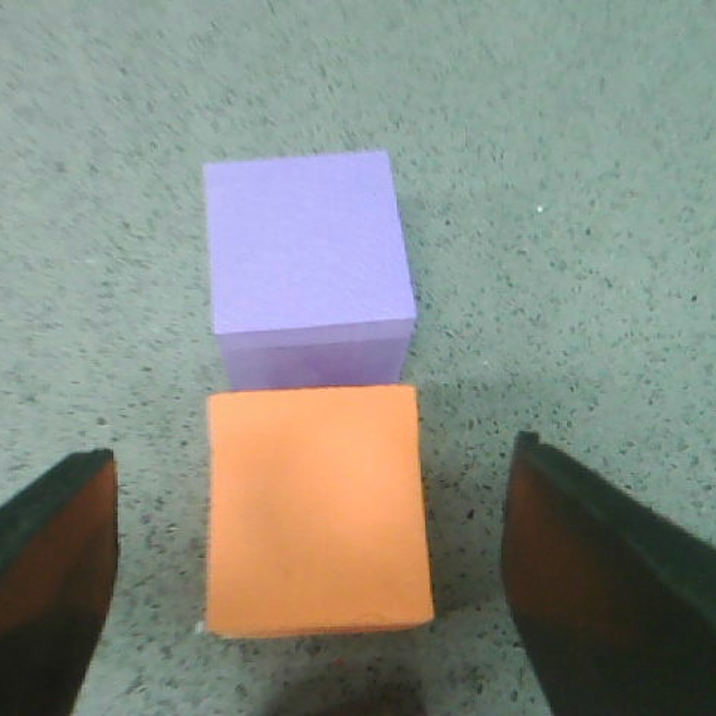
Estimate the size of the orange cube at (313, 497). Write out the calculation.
Physical span ≈ 6.3 cm
Edge pixels: (308, 388), (321, 631)
Span in pixels = √((321 - 308)² + (631 - 388)²) = 243 px
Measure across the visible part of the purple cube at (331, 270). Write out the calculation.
Physical span ≈ 5.9 cm
Edge pixels: (212, 279), (407, 265)
Span in pixels = √((407 - 212)² + (279 - 265)²) = 196 px
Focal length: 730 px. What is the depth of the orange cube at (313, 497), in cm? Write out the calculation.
Distance from the camera = focal length · physical span / span in pixels = 730 · 6.3 / 243 = 18.9 cm
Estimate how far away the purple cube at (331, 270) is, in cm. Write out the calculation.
Distance from the camera = focal length · physical span / span in pixels = 730 · 5.9 / 196 = 22.0 cm
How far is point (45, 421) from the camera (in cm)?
26.6
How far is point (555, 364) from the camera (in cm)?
27.3
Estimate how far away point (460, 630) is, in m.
0.235
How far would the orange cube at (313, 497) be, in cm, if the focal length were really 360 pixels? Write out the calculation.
Distance from the camera = focal length · physical span / span in pixels = 360 · 6.3 / 243 = 9.3 cm
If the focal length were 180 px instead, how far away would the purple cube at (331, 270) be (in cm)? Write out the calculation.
Distance from the camera = focal length · physical span / span in pixels = 180 · 5.9 / 196 = 5.4 cm
